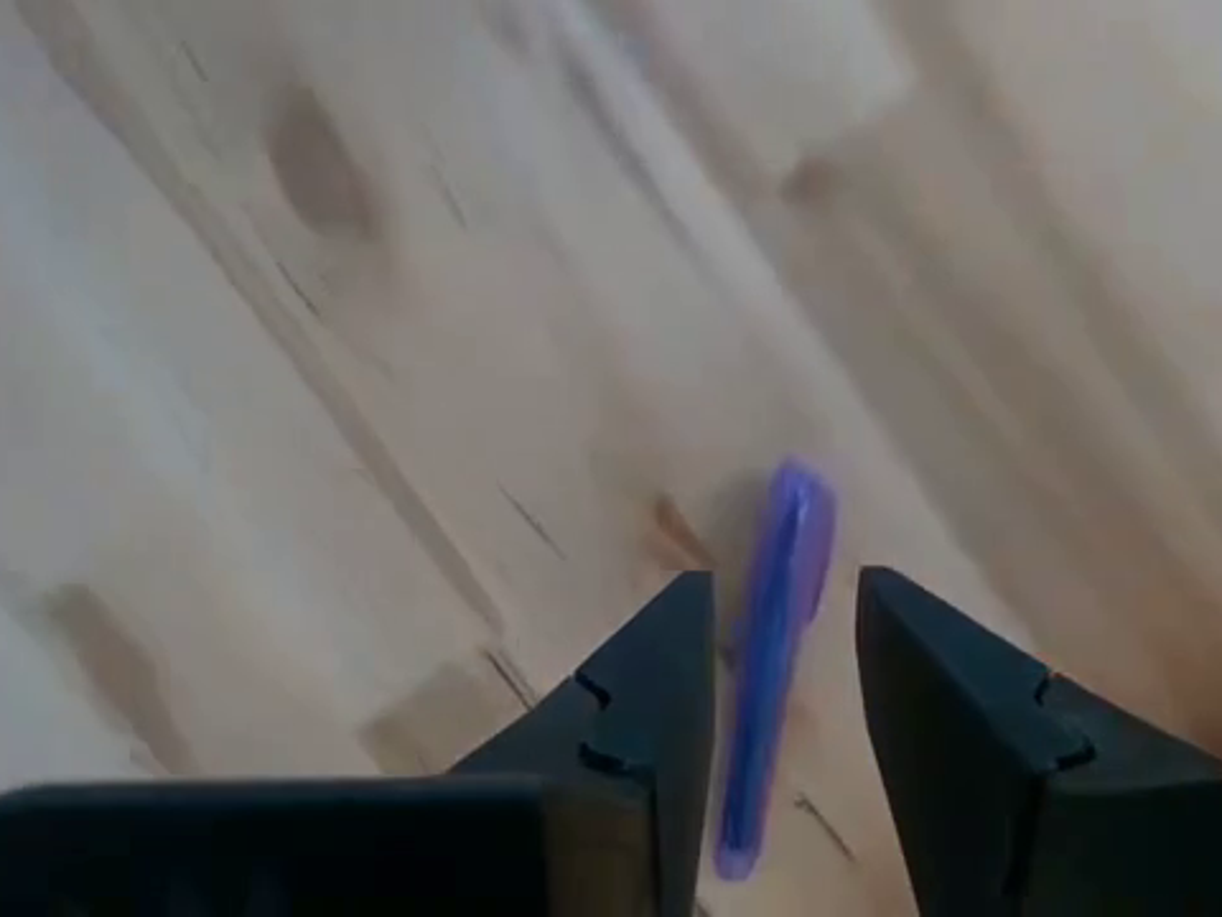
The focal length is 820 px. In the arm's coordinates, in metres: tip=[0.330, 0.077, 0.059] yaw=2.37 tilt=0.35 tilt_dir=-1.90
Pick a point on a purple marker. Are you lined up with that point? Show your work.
Purple marker: pixel (798, 518)
Going straight down, the gripper lands at: (815, 535)
Gap right in the picture ≈ -0.003 m
Gap up in the picture ≈ 0.004 m
Picture right, in the arm's axes = (cos(yaw), sin(yaw)) = (cos(2.37), sin(2.37)) = (-0.717, 0.697)
Picture up, in the arm's axes = (-sin(yaw), cos(yaw)) = (-0.697, -0.717)
Move = gap right × picture right + gap up × picture up = -0.003 × (-0.717, 0.697) + 0.004 × (-0.697, -0.717) = (-0.001, -0.005) m
Goal = tip + move = (0.330, 0.077) + (-0.001, -0.005) = (0.329, 0.072) m
Length of the move = √((-0.001)² + (-0.005)²) = 0.005 m
Lined up (within 0.02 m)? 0.005 < 0.02, so yes
